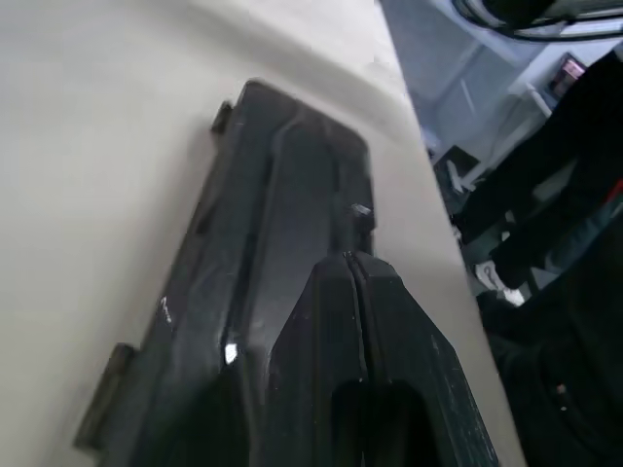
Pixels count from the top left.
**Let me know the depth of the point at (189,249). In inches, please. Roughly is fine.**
I'd say 5 inches.

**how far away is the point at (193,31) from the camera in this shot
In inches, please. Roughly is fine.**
10 inches.

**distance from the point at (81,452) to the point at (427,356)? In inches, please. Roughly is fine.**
About 4 inches.

